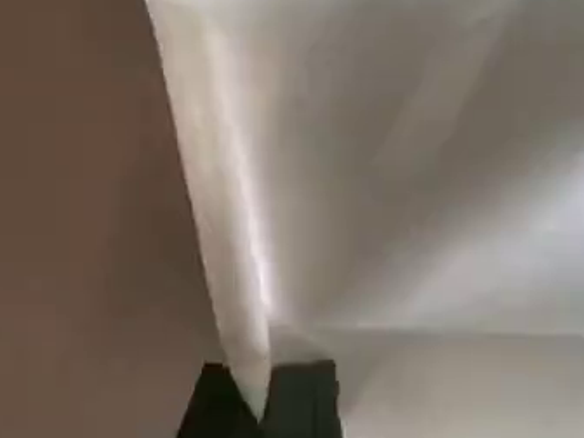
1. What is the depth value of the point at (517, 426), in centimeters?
~17.9 centimeters
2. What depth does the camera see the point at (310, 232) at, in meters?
~0.167 meters
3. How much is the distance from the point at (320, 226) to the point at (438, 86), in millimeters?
~45 millimeters
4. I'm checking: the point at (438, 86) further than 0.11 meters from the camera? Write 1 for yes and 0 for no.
1
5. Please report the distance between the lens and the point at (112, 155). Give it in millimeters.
~168 millimeters
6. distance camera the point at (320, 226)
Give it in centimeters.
~16.6 centimeters
